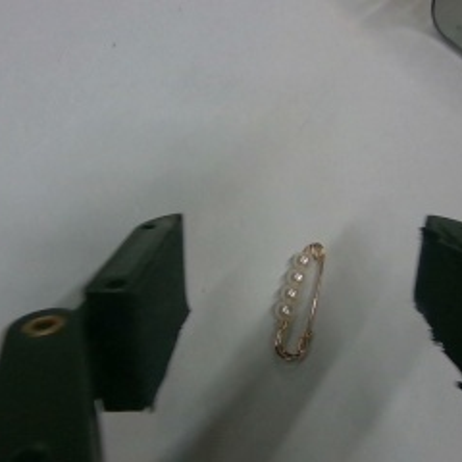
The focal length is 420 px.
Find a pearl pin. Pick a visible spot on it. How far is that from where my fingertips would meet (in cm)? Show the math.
Where the fingertips would meet: at (299, 259), depth ≈ 11.4 cm
Pearl pin: at (299, 299), depth ≈ 13.0 cm
Ahead = object depth - fingertip depth = 13.0 - 11.4 = 1.6 cm
Right of the fingertips ≈ 0.1 cm
Down from the fingertips ≈ 1.4 cm
Distance = √(ahead² + right² + down²) = √(1.6² + 0.1² + 1.4²) = 2.1 cm
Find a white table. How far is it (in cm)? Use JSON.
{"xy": [0, 116], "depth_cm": 13.8}
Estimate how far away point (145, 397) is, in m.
0.074
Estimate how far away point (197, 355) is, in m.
0.119
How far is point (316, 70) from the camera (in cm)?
16.7
